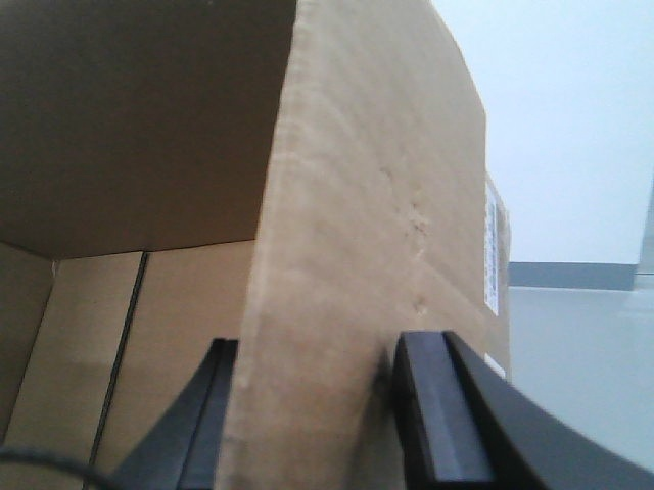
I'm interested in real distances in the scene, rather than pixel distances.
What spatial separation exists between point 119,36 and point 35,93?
3.10 inches

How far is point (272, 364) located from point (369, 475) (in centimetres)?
4.2

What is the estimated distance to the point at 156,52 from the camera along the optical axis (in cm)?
20.5

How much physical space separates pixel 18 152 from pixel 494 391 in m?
0.320

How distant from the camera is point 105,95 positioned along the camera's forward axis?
24.4 centimetres

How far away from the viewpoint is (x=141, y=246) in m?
0.424

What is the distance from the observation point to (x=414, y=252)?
14.0cm

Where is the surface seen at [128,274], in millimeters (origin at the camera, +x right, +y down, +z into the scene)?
(-168, 39, 431)

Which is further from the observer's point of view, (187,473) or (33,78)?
(33,78)

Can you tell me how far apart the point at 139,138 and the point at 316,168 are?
8.62 inches

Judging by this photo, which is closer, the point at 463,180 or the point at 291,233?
the point at 291,233

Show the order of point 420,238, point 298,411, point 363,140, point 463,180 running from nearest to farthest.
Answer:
point 298,411 → point 363,140 → point 420,238 → point 463,180

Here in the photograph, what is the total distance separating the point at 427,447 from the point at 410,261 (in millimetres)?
67

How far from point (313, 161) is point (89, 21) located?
0.475 feet

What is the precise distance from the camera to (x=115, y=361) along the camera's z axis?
1.306 feet

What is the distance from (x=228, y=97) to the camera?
23.5cm

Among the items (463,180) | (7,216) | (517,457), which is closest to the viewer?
(517,457)

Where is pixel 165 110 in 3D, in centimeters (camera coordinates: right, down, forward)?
(-8.1, -5.9, 25.4)

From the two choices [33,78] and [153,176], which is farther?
[153,176]

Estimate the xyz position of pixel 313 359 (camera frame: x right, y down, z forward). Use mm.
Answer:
(-2, 23, 87)

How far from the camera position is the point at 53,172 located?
330mm

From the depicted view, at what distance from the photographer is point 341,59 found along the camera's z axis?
0.108 m

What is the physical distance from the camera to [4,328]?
0.434 metres
